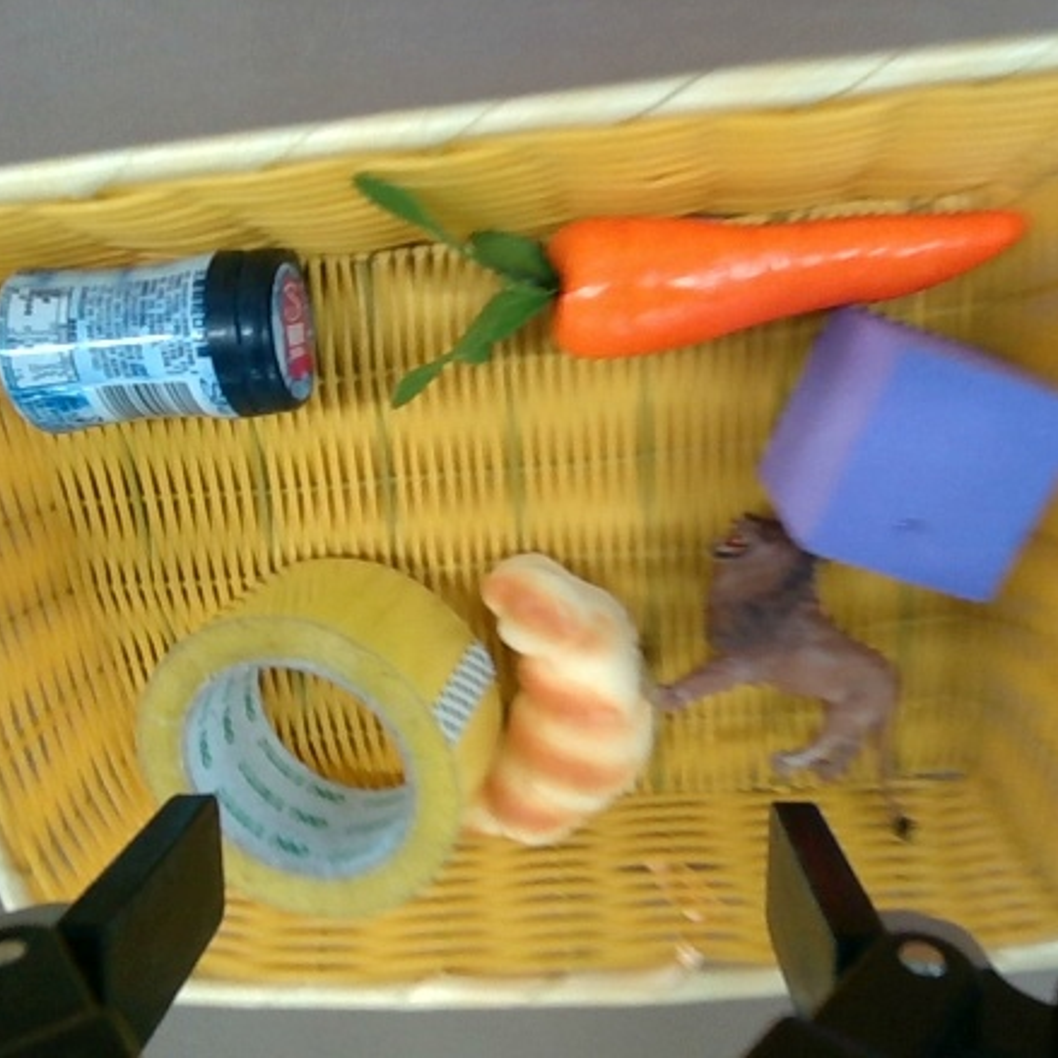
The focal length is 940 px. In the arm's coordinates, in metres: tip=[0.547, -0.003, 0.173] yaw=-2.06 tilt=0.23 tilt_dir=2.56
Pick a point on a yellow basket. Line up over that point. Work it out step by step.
Yellow basket: pixel (37, 565)
Going straight down, the gripper lands at: (538, 492)
Error right in the image ≈ -0.175 m
Error up in the image ≈ -0.022 m
Image right, in the arm's axes = (cos(yaw), sin(yaw)) = (cos(-2.06), sin(-2.06)) = (-0.470, -0.883)
Image up, in the arm's axes = (-sin(yaw), cos(yaw)) = (0.883, -0.470)
Move = error right × image right + error up × image up = -0.175 × (-0.470, -0.883) + (-0.022) × (0.883, -0.470) = (0.063, 0.165) m
New position = tip + move = (0.547, -0.003) + (0.063, 0.165) = (0.610, 0.162) m
Distance to move = √(0.063² + 0.165²) = 0.177 m
Lined up before the move (within 0.02 m)? 0.177 ≥ 0.02, so no
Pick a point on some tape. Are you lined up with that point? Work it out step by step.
Tape: pixel (321, 847)
Going straight down, the gripper lands at: (538, 492)
Error right in the image ≈ -0.076 m
Error up in the image ≈ -0.114 m
Image right, in the arm's axes = (cos(yaw), sin(yaw)) = (cos(-2.06), sin(-2.06)) = (-0.470, -0.883)
Image up, in the arm's axes = (-sin(yaw), cos(yaw)) = (0.883, -0.470)
Move = error right × image right + error up × image up = -0.076 × (-0.470, -0.883) + (-0.114) × (0.883, -0.470) = (-0.065, 0.121) m
New position = tip + move = (0.547, -0.003) + (-0.065, 0.121) = (0.482, 0.118) m
Distance to move = √((-0.065)² + 0.121²) = 0.137 m
Lined up (within 0.02 m)? 0.137 ≥ 0.02, so no
